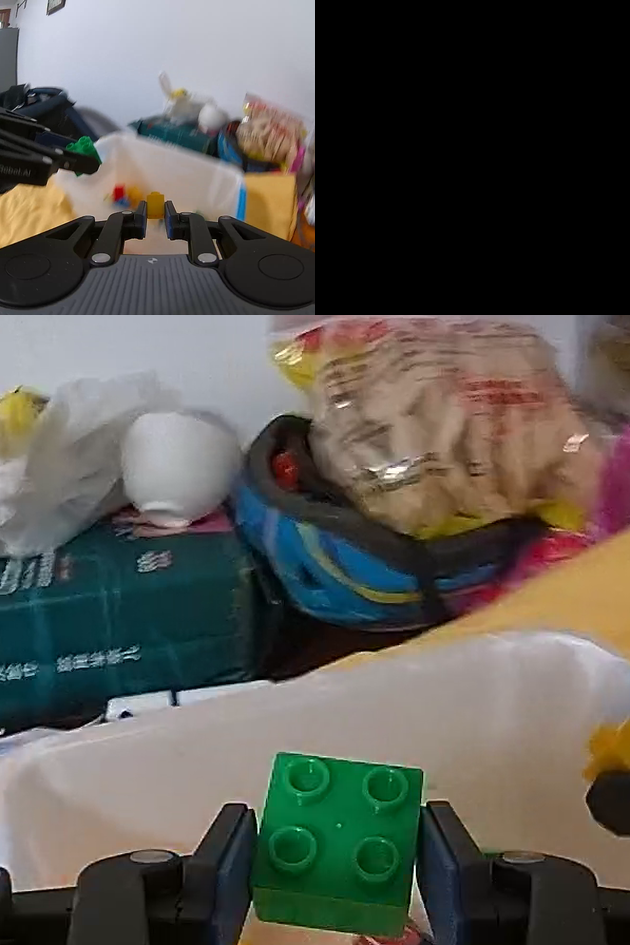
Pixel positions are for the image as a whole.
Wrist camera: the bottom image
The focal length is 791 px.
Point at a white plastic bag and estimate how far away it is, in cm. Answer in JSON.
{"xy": [41, 466], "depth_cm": 49.1}
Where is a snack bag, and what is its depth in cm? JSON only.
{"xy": [442, 413], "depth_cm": 52.6}
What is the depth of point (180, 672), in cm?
52.7
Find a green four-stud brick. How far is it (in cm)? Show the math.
Pixel: (339, 841)
Edges: (327, 930), (347, 759)
Span in pixels = √((347 - 327)² + (930 - 759)²) = 172 px
Physical span ≈ 3.1 cm
Depth = focal length · physical span / span in pixels = 791 · 3.1 / 172 = 14.3 cm
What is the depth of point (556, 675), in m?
0.33
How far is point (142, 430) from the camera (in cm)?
53.5
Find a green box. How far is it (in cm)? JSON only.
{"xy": [84, 624], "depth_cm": 49.9}
